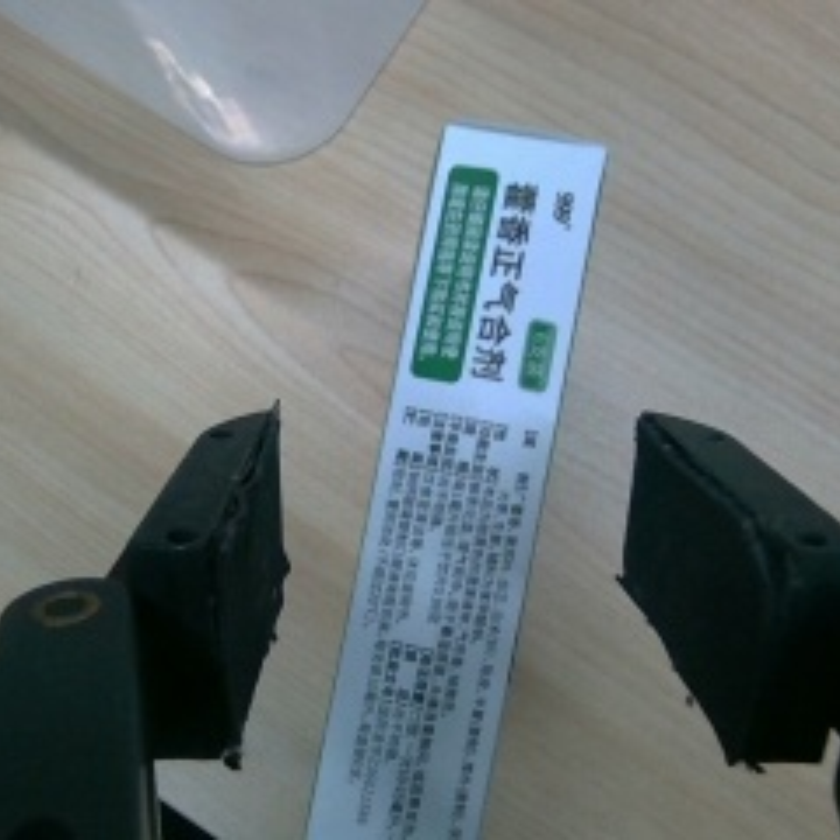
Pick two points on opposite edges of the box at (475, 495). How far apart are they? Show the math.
Physical size ≈ 2.7 cm
Opposite edges: (376, 476), (541, 509)
Size in pixels = √((541 − 376)² + (509 − 476)²) = 168 px
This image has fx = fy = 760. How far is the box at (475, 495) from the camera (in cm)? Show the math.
Distance from the camera = focal length × physical size / size in pixels = 760 × 2.7 / 168 = 12.2 cm
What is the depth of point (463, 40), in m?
0.224
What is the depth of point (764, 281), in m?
0.217
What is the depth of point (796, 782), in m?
0.207
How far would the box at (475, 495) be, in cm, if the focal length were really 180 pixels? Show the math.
Distance from the camera = focal length × physical size / size in pixels = 180 × 2.7 / 168 = 2.9 cm
